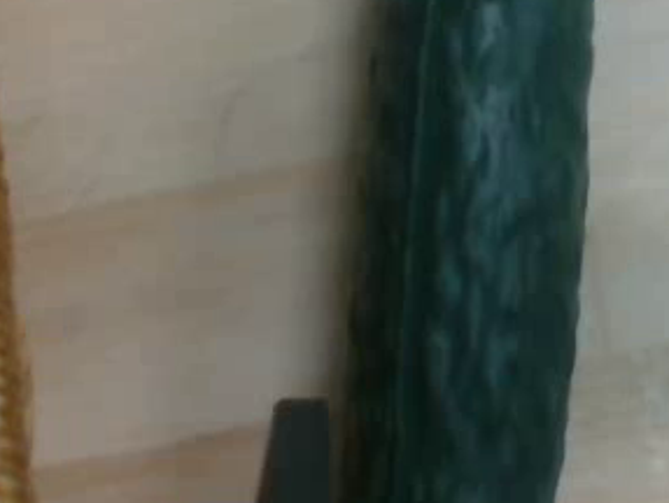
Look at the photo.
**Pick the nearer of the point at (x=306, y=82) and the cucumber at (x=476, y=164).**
cucumber at (x=476, y=164)

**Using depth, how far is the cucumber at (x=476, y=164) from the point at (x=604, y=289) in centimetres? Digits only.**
4.6

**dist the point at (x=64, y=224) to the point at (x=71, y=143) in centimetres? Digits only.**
1.7

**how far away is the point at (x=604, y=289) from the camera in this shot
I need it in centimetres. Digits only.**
25.7

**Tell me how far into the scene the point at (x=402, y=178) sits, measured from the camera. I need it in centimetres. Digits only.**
23.3

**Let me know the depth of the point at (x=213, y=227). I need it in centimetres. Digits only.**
27.2

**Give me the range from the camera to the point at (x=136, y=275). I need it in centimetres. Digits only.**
27.2

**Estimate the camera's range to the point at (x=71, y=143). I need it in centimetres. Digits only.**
28.0

